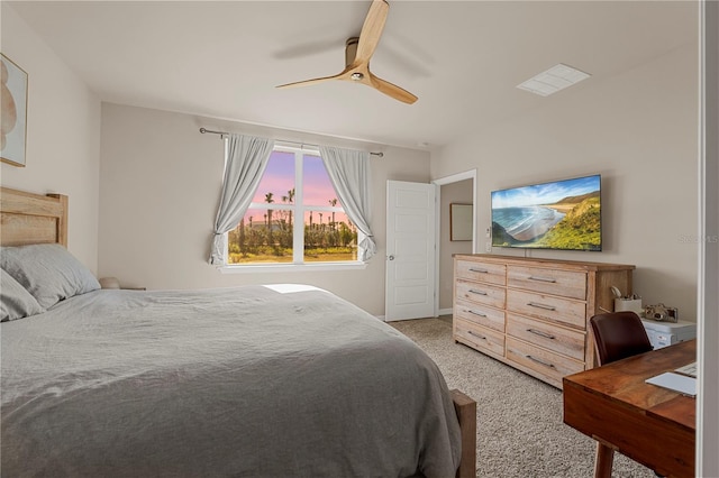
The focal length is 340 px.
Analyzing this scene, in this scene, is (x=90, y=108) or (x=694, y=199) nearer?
(x=694, y=199)

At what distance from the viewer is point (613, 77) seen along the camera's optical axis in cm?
293

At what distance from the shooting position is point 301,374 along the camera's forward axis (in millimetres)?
1146

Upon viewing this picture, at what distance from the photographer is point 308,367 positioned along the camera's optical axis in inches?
46.3

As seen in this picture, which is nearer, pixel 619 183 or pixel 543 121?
pixel 619 183

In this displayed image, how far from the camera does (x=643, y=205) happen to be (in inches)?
107

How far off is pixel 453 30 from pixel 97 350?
2.63m

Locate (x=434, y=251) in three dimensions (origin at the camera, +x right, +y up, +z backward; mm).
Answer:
(1160, -201, -5301)

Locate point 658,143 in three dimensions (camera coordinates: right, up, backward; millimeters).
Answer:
(2303, 739, -2627)

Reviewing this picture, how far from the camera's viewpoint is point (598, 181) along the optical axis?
2.93 metres

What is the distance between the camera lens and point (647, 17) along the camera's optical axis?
2.14m

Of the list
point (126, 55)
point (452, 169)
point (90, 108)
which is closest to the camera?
point (126, 55)

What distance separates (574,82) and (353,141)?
268cm

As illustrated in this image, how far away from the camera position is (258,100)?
11.4 feet

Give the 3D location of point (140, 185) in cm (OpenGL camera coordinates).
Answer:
(-237, 58, -371)

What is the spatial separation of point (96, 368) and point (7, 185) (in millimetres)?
1883

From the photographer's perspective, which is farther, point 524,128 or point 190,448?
point 524,128

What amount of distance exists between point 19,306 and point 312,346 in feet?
4.64

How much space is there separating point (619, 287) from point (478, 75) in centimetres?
207

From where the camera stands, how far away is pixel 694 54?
2402 mm

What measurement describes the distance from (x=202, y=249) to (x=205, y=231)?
21 cm

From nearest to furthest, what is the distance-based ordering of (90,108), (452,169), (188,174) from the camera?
(90,108) → (188,174) → (452,169)

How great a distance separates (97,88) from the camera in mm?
3236
